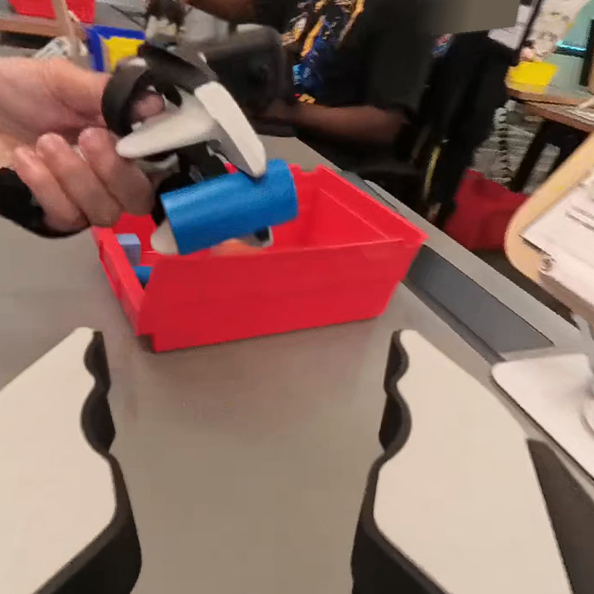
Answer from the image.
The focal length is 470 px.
1. Is pixel (x=235, y=473) nearer to the point the photo was taken from than pixel (x=403, y=143)?
A: No B: Yes
B
2. Tell me how far it is between pixel (x=235, y=473) and pixel (x=593, y=374).
A: 0.395 m B: 0.706 m
A
3. Pixel (x=112, y=402) further away than pixel (x=574, y=583)?
A: No B: Yes
B
